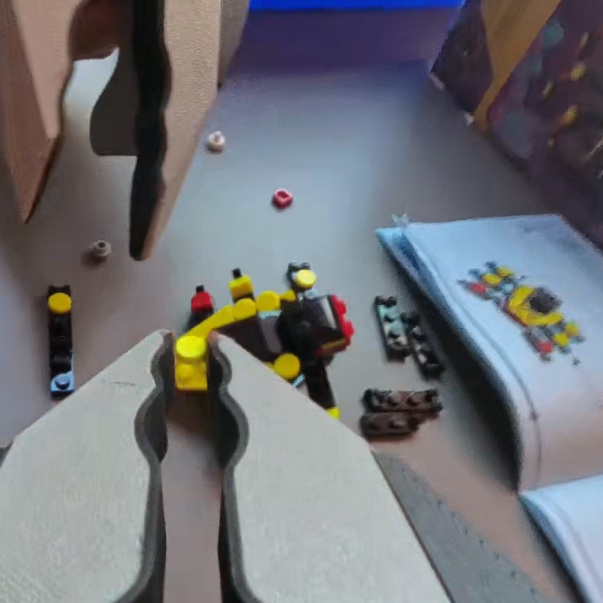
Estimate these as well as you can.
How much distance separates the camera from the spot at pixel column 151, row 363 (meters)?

0.115 m

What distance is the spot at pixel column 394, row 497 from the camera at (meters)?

0.087 m

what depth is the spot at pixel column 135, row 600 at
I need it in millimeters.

63 mm

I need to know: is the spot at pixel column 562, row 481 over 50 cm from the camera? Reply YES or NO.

NO

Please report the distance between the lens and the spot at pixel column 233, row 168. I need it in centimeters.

28.8 cm

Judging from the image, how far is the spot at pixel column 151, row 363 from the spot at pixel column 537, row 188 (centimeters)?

27.4 cm

